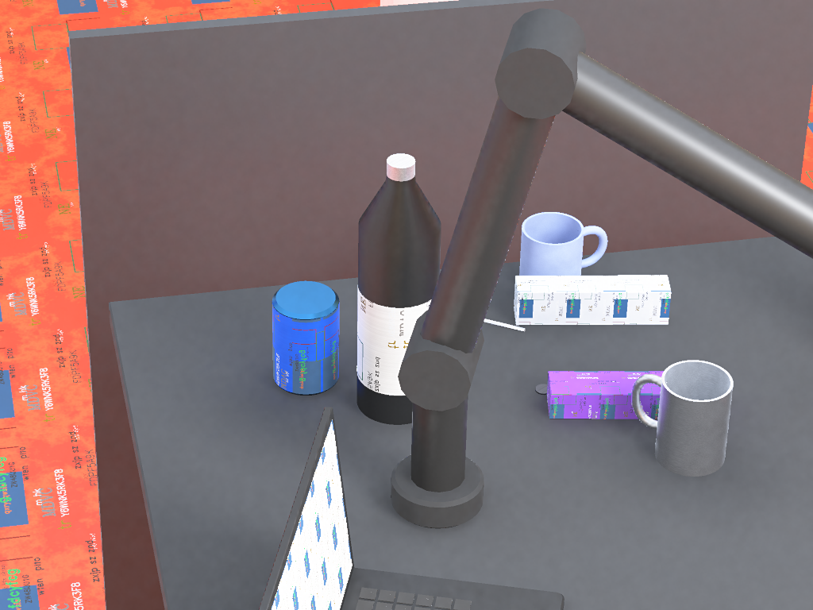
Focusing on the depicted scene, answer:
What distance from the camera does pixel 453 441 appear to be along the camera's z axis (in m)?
2.56

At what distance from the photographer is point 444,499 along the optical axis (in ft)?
8.47

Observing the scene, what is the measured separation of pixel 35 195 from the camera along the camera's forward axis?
4.51 m

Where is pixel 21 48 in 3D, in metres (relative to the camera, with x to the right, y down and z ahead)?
(-0.767, -0.512, 4.977)

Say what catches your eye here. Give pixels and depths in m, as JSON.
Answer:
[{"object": "box", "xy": [591, 299], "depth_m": 2.892}, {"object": "can", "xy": [306, 337], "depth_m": 2.738}]

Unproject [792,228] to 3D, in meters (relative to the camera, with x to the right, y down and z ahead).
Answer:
(0.361, -0.072, 2.334)

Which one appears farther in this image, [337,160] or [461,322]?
[337,160]

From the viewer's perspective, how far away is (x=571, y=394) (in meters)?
2.74

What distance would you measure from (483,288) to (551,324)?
1.553 feet

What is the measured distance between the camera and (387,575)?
99.03 inches

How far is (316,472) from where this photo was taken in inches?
92.53

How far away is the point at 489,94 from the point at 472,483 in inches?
28.64

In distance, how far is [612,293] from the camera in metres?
2.89

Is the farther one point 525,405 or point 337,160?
point 337,160

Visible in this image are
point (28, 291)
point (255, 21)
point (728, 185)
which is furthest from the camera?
point (28, 291)

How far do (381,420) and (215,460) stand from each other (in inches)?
7.55

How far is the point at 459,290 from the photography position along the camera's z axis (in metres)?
2.45

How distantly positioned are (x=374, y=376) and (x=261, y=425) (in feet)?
0.45
